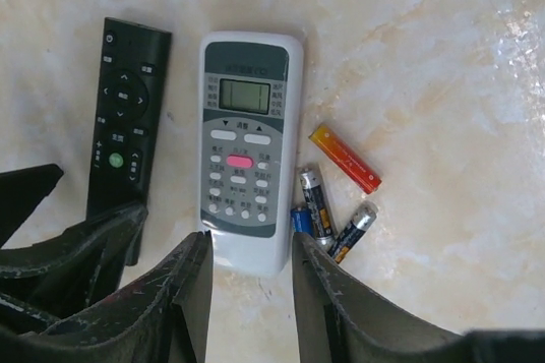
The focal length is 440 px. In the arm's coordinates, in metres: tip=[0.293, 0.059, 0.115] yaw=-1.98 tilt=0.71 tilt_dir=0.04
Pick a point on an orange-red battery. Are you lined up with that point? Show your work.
Orange-red battery: pixel (324, 138)
Where the gripper would land if it went straight down: (313, 178)
Offset right in the image ≈ 0.005 m
Offset up in the image ≈ 0.022 m
Image right, in the arm's axes = (cos(yaw), sin(yaw)) = (cos(-1.98), sin(-1.98)) = (-0.398, -0.917)
Image up, in the arm's axes = (-sin(yaw), cos(yaw)) = (0.917, -0.398)
Move = offset right × image right + offset up × image up = 0.005 × (-0.398, -0.917) + 0.022 × (0.917, -0.398) = (0.018, -0.013) m
Target = tip + move = (0.293, 0.059) + (0.018, -0.013) = (0.311, 0.046) m
Length of the move = √(0.018² + (-0.013)²) = 0.022 m
Lined up (within 0.02 m)? 0.022 ≥ 0.02, so no
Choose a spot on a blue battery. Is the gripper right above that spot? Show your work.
Blue battery: pixel (300, 215)
Where the gripper would land if it went straight down: (313, 178)
Offset right in the image ≈ -0.007 m
Offset up in the image ≈ -0.022 m
Image right, in the arm's axes = (cos(yaw), sin(yaw)) = (cos(-1.98), sin(-1.98)) = (-0.398, -0.917)
Image up, in the arm's axes = (-sin(yaw), cos(yaw)) = (0.917, -0.398)
Move = offset right × image right + offset up × image up = -0.007 × (-0.398, -0.917) + (-0.022) × (0.917, -0.398) = (-0.017, 0.015) m
Target = tip + move = (0.293, 0.059) + (-0.017, 0.015) = (0.276, 0.074) m
Length of the move = √((-0.017)² + 0.015²) = 0.023 m
Lined up (within 0.02 m)? 0.023 ≥ 0.02, so no
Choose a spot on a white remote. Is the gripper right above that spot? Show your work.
White remote: pixel (249, 60)
Where the gripper would land if it went straight down: (313, 178)
Offset right in the image ≈ -0.033 m
Offset up in the image ≈ 0.060 m
Image right, in the arm's axes = (cos(yaw), sin(yaw)) = (cos(-1.98), sin(-1.98)) = (-0.398, -0.917)
Image up, in the arm's axes = (-sin(yaw), cos(yaw)) = (0.917, -0.398)
Move = offset right × image right + offset up × image up = -0.033 × (-0.398, -0.917) + 0.060 × (0.917, -0.398) = (0.068, 0.006) m
Target = tip + move = (0.293, 0.059) + (0.068, 0.006) = (0.361, 0.065) m
Length of the move = √(0.068² + 0.006²) = 0.068 m
Lined up (within 0.02 m)? 0.068 ≥ 0.02, so no
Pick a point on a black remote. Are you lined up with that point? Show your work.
Black remote: pixel (135, 45)
Where the gripper would land if it went straight down: (313, 178)
Offset right in the image ≈ -0.099 m
Offset up in the image ≈ 0.068 m
Image right, in the arm's axes = (cos(yaw), sin(yaw)) = (cos(-1.98), sin(-1.98)) = (-0.398, -0.917)
Image up, in the arm's axes = (-sin(yaw), cos(yaw)) = (0.917, -0.398)
Move = offset right × image right + offset up × image up = -0.099 × (-0.398, -0.917) + 0.068 × (0.917, -0.398) = (0.102, 0.064) m
Target = tip + move = (0.293, 0.059) + (0.102, 0.064) = (0.395, 0.123) m
Length of the move = √(0.102² + 0.064²) = 0.120 m
Lined up (within 0.02 m)? 0.120 ≥ 0.02, so no
